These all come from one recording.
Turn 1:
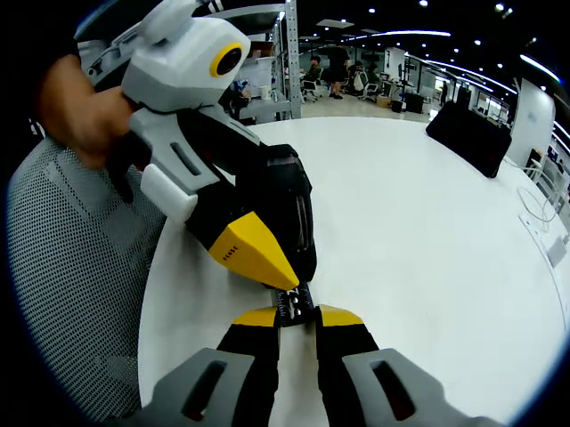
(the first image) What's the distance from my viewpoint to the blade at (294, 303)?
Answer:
Roughly 4.4in
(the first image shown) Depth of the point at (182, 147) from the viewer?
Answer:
Roughly 3.5in
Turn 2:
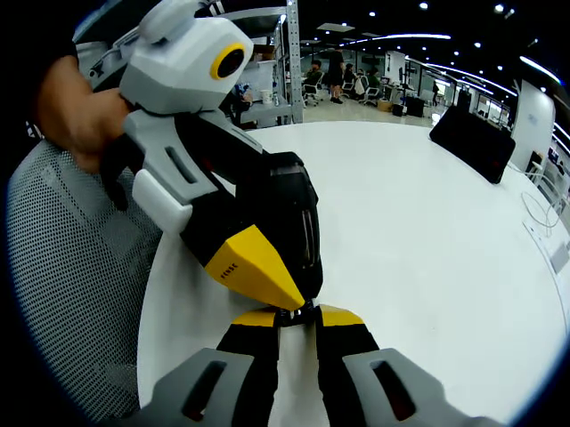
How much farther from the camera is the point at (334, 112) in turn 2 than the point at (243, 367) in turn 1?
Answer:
129.3in
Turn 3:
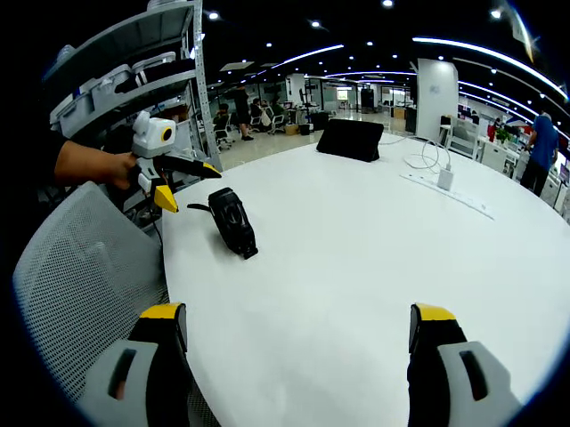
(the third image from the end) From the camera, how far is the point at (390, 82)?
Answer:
Roughly 135.4in
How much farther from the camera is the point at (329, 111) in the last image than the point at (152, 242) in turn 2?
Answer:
191.3in
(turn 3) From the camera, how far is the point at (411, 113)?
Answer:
Roughly 162.0in
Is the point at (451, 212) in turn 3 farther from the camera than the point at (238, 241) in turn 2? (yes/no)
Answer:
Yes
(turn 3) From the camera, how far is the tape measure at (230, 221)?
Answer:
Roughly 10.2in
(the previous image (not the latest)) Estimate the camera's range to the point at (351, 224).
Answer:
Roughly 7.0in
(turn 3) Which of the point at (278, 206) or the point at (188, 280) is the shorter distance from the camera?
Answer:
The point at (188, 280)
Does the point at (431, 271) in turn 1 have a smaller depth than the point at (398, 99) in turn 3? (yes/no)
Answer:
Yes
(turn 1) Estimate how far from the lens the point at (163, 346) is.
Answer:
Roughly 3.8in
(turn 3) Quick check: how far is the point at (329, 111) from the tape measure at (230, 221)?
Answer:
Roughly 233.2in
